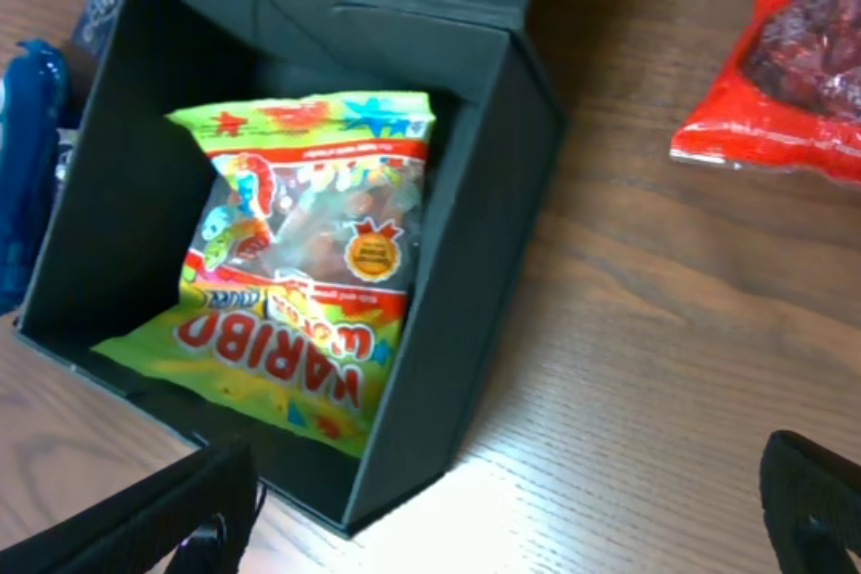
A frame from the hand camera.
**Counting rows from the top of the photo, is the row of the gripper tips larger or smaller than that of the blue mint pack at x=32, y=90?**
larger

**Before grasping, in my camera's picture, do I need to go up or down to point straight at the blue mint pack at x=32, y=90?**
up

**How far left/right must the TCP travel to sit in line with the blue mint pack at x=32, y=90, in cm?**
left by 29.8 centimeters

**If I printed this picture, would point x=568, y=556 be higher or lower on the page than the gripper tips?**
lower

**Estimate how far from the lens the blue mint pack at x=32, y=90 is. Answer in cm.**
around 32.4 centimeters

